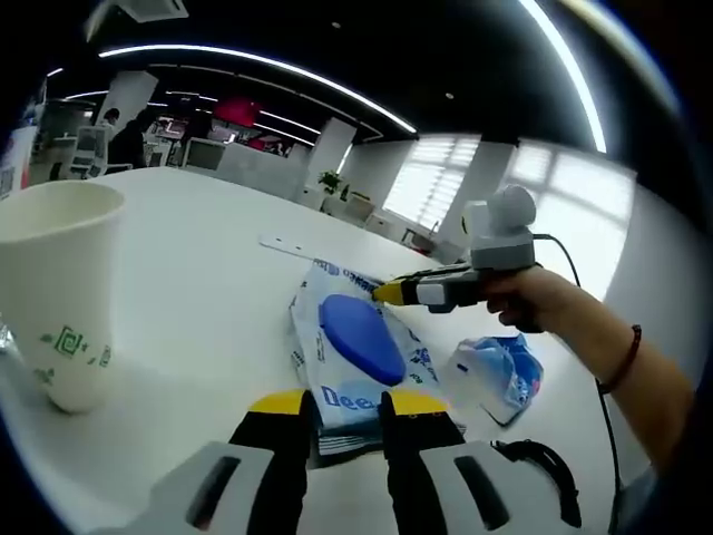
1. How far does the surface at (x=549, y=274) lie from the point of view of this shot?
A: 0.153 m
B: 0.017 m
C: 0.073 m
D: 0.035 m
A
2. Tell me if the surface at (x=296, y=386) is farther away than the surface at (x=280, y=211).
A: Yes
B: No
B
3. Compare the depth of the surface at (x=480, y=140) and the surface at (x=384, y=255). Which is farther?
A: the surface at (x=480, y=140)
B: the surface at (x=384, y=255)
A
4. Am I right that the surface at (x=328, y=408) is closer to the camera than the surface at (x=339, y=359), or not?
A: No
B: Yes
B
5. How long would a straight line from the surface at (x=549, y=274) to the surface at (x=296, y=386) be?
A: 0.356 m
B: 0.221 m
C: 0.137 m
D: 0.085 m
B
